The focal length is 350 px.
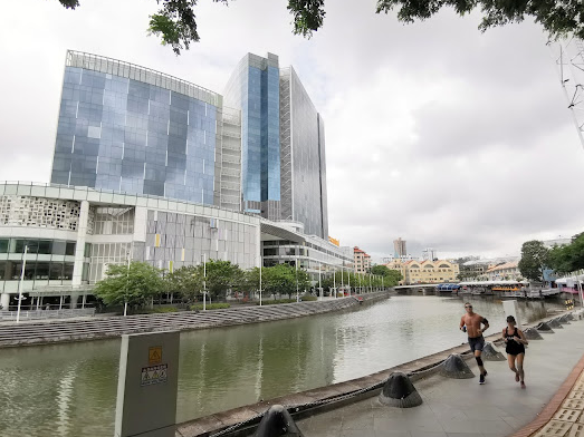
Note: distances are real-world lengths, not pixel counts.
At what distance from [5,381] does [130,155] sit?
63775 mm

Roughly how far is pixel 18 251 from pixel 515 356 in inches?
1964

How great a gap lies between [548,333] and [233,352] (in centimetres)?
1623

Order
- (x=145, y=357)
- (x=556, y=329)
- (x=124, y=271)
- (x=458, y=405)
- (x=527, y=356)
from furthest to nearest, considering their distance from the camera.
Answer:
(x=124, y=271) → (x=556, y=329) → (x=527, y=356) → (x=458, y=405) → (x=145, y=357)

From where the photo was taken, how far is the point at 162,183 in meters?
74.9

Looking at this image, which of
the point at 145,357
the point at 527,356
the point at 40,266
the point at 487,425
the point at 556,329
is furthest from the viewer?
the point at 40,266

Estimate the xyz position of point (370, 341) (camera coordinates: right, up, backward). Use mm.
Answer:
(5103, -8031, -21891)

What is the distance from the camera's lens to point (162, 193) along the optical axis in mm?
74406

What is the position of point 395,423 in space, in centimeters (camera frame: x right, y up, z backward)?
(170, -335, -546)

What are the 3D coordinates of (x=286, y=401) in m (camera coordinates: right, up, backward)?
(-0.09, -3.48, -6.47)

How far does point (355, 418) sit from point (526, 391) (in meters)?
4.09

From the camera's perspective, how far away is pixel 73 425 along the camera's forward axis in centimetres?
975

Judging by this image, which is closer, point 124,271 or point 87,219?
point 124,271

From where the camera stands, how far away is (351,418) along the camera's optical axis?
18.9 ft

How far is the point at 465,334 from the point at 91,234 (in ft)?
158

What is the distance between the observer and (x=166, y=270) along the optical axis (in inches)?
1894

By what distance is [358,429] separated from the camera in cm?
528

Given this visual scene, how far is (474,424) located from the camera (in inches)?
209

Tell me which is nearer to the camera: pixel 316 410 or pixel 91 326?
pixel 316 410

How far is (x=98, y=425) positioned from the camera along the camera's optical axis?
965 cm

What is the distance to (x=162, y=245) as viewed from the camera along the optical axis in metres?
51.6

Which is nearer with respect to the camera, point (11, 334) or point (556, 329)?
point (556, 329)

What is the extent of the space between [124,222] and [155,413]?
52051mm
